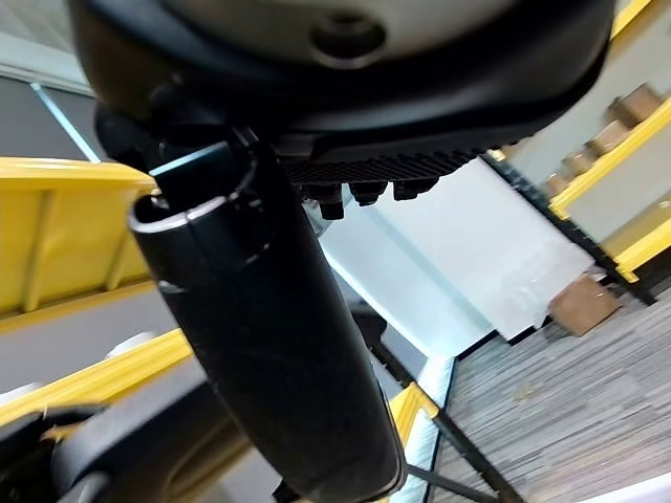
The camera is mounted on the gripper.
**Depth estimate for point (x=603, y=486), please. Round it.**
0.75 m

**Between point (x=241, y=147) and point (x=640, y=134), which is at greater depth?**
Point (x=640, y=134)

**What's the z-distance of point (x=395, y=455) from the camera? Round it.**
0.11 m

